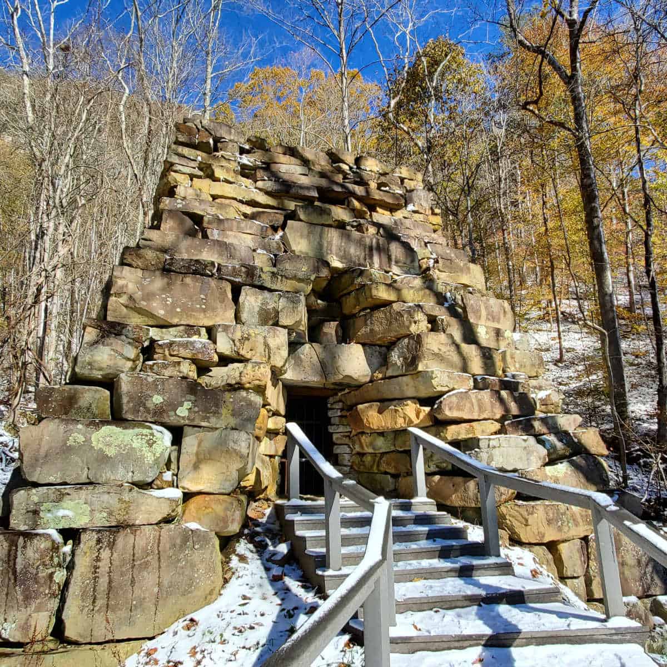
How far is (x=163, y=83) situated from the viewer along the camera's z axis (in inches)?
516

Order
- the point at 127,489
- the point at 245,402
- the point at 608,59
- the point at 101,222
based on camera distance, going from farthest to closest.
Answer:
the point at 101,222 → the point at 608,59 → the point at 245,402 → the point at 127,489

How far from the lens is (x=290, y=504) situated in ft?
16.3

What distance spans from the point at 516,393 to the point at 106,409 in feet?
15.1

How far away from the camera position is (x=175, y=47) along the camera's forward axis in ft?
44.1

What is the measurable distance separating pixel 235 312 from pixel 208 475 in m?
1.83

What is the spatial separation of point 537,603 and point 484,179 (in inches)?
727

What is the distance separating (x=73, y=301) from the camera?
433 inches

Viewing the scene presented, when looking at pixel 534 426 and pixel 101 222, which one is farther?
pixel 101 222

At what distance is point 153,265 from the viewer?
16.7 feet

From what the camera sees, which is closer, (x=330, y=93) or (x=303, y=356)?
(x=303, y=356)

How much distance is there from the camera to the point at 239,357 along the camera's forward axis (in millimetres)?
4953

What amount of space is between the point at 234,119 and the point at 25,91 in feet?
29.0

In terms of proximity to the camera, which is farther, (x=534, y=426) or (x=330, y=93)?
(x=330, y=93)

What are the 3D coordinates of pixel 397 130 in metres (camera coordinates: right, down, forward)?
(2.10, -6.65, 15.59)

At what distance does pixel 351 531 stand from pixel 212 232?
3.92 metres

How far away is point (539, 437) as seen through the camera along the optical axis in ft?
18.5

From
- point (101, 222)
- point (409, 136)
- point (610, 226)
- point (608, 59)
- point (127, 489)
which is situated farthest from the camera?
point (610, 226)

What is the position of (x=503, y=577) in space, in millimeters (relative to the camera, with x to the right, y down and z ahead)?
(1445, 2079, 4051)

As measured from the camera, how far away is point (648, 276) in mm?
9609

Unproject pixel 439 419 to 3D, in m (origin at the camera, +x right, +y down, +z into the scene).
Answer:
(1.24, 1.00, 5.57)

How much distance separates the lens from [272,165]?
750cm

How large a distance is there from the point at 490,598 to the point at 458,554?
717mm
